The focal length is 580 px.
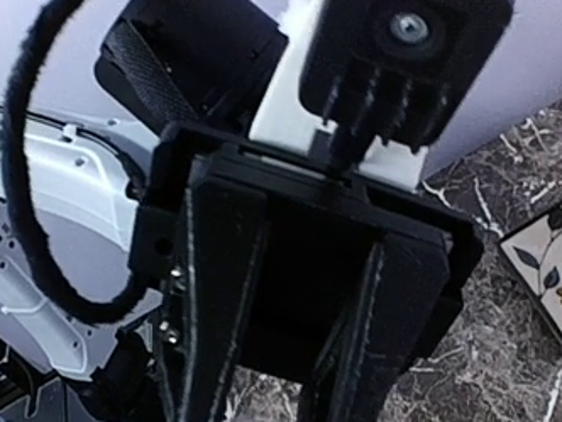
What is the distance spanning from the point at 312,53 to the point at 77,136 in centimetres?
22.2

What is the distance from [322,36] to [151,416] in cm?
54.9

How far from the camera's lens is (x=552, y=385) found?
0.427m

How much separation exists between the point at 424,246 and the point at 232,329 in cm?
5.6

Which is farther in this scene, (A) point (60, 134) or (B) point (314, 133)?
(A) point (60, 134)

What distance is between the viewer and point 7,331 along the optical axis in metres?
0.771

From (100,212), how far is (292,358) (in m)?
0.165

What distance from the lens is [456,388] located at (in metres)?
0.475

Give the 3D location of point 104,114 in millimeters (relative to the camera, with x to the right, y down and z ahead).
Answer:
(-208, -118, 663)

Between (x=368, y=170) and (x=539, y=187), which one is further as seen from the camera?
(x=539, y=187)

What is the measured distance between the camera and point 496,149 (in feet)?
2.239

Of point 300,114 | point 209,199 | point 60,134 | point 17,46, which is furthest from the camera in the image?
point 17,46

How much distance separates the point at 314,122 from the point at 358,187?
0.074ft

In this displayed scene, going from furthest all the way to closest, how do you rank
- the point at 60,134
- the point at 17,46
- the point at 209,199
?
the point at 17,46 → the point at 60,134 → the point at 209,199

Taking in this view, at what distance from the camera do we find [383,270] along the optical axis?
14.0 cm

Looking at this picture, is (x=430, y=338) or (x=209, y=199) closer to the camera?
(x=209, y=199)

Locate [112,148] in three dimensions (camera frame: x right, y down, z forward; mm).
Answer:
(-90, -35, 303)

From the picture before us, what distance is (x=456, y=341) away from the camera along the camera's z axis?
1.680 ft

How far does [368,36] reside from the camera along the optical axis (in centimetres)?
11.2

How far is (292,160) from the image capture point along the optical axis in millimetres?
164

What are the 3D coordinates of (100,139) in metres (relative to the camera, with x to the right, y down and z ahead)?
(-0.098, -0.040, 0.307)

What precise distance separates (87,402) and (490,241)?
1.454ft

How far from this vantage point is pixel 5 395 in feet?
2.755
